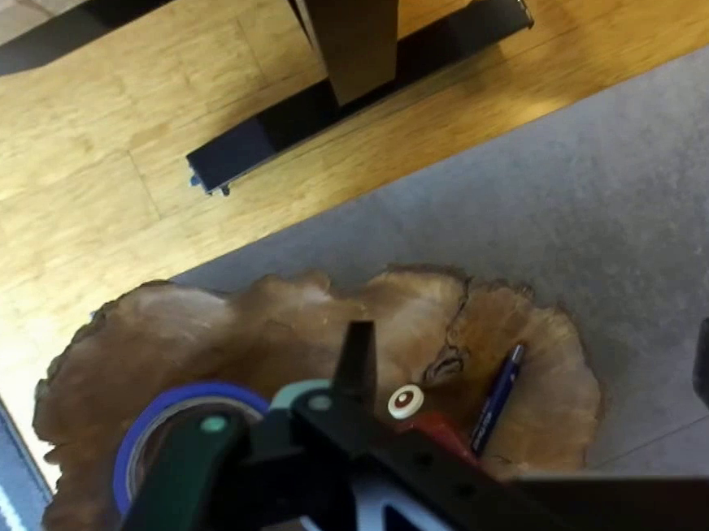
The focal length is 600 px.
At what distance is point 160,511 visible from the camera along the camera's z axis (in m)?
0.090

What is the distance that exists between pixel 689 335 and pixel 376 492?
353 millimetres

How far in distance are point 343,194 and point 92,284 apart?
0.543 metres

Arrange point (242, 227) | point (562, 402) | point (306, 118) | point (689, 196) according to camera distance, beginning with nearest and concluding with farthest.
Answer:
point (562, 402) < point (689, 196) < point (306, 118) < point (242, 227)

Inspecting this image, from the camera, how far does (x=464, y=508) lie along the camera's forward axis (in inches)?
3.12

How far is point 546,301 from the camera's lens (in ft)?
1.228

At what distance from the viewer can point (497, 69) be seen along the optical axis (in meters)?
1.156

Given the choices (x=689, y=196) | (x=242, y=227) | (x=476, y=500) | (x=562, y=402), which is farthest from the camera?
(x=242, y=227)

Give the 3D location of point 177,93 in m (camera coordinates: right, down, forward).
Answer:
(-0.348, -0.343, 1.251)

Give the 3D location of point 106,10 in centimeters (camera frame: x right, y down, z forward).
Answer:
(-16.5, -17.2, 42.8)

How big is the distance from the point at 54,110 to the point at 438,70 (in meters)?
0.769

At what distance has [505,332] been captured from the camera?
1.097ft

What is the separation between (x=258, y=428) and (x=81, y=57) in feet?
4.361

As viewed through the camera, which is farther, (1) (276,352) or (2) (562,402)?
(1) (276,352)

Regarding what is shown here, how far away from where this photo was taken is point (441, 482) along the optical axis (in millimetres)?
85

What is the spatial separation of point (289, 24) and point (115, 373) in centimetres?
101.8

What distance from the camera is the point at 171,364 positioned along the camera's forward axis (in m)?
0.377

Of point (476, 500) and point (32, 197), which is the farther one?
point (32, 197)

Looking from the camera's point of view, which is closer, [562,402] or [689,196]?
[562,402]

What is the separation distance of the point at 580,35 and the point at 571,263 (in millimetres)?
943

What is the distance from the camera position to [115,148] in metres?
1.266

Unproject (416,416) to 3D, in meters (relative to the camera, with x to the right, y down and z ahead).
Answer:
(0.034, 0.082, 0.320)

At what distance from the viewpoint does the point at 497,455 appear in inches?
13.43
